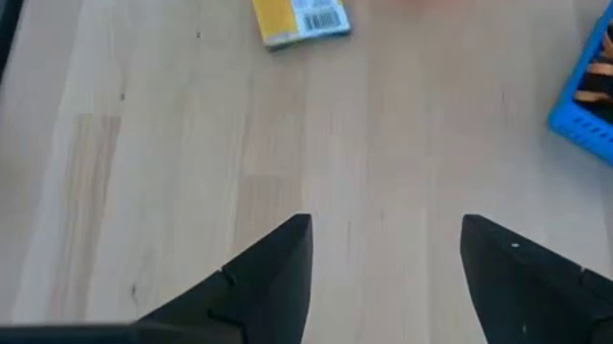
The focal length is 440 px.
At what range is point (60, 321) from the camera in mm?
311

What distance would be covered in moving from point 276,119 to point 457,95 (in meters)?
0.147

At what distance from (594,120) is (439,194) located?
11.9 cm

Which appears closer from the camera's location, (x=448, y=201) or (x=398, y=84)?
(x=448, y=201)

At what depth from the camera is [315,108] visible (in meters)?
0.345

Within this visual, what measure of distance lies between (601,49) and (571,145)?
8.1cm

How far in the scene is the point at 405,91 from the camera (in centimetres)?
34.7

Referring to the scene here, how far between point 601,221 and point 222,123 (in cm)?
30.3

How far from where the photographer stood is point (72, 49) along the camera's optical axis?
364 millimetres

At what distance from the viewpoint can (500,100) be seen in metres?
0.343

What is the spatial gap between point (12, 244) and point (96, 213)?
0.058 metres

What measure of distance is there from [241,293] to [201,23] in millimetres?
340

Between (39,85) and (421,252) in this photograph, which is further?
(39,85)

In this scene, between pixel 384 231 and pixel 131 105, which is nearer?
pixel 384 231

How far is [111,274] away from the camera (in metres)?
0.318

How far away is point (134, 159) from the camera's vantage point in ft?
1.111

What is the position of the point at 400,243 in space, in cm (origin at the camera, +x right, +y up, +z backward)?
(6.9, -5.2, -31.7)

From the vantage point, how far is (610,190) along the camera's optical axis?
0.321 metres

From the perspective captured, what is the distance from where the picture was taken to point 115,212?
12.95 inches

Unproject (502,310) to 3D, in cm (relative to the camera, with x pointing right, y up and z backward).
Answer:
(3.8, -2.7, -8.2)

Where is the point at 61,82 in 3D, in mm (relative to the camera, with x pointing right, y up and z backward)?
(-188, 69, -357)
